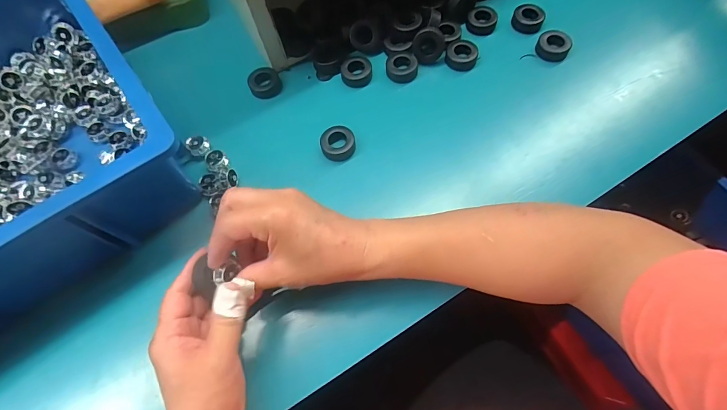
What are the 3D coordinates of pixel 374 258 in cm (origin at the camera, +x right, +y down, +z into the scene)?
(0.9, 4.1, 29.1)

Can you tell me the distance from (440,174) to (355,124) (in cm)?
11.7

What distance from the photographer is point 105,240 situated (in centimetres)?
33.7

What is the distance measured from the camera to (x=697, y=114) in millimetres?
467

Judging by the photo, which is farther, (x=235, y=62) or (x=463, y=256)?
(x=235, y=62)

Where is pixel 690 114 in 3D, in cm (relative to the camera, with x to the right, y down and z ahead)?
(40.9, -11.2, 46.7)

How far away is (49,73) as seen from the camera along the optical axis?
0.448 metres

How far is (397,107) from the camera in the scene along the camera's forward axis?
456mm

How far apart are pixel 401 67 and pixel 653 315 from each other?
0.363 metres

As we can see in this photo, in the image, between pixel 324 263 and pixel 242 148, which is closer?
pixel 324 263

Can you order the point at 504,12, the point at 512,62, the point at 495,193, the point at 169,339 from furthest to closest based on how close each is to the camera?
the point at 504,12 > the point at 512,62 > the point at 495,193 > the point at 169,339

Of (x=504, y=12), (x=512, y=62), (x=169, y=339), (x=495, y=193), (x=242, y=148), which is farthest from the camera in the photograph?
(x=504, y=12)

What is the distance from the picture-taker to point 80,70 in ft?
1.449

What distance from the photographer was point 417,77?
475 mm

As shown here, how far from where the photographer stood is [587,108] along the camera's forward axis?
0.437m

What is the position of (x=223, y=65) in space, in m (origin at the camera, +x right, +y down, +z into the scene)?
(-0.188, -0.187, 0.502)

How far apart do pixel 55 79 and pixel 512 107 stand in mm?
555

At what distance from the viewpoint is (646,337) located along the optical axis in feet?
0.783

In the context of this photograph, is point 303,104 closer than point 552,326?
Yes

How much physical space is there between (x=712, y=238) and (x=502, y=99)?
502 mm

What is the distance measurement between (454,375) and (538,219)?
293 mm

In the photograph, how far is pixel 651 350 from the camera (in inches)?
9.29

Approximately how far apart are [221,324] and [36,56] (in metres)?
0.428
